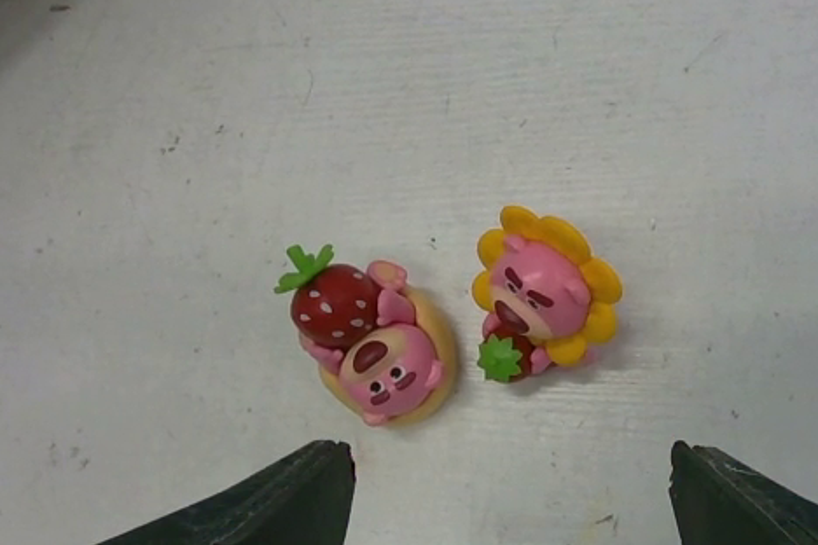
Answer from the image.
Suppose something hits the flower toy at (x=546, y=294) on the side opposite the strawberry at (x=336, y=294). Does the flower toy move left or right in the image? Left.
After turning the image 90 degrees clockwise, is the flower toy above or below the strawberry at (x=336, y=294)? Below.
